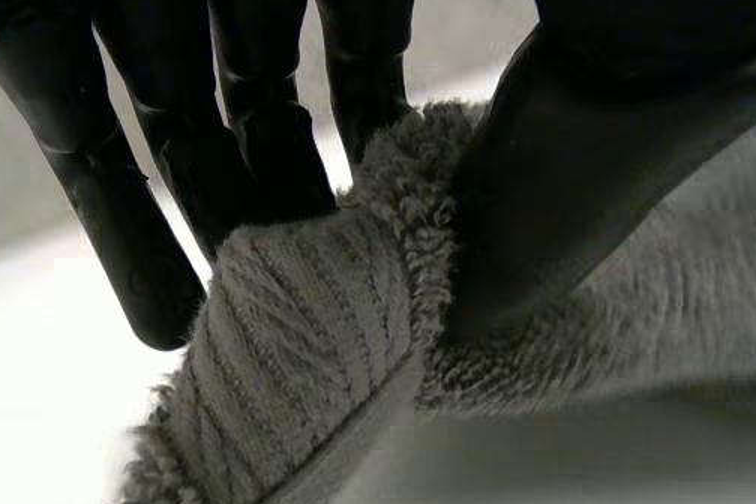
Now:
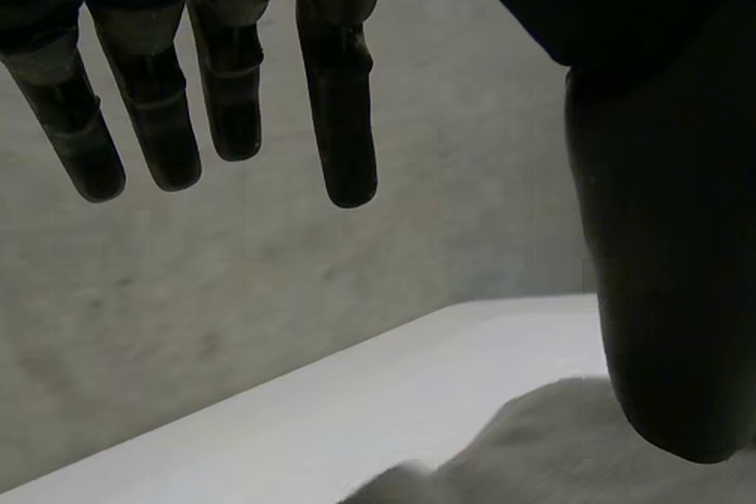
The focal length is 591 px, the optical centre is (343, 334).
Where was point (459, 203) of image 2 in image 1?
out of view
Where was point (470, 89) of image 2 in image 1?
out of view
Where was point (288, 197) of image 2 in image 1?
out of view
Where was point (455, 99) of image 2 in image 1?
out of view
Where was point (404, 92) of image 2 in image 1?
out of view
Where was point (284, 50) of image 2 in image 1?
out of view
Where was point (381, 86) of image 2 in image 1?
out of view
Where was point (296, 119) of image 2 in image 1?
out of view
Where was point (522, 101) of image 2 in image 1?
out of view
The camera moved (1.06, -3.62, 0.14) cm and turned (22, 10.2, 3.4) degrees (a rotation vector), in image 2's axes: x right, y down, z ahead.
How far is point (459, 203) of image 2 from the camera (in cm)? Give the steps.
In image 1: out of view, so can't triangulate
Depth ≈ 99.4 cm
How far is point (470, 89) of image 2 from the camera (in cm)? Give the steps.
In image 1: out of view, so can't triangulate
Depth ≈ 100.7 cm
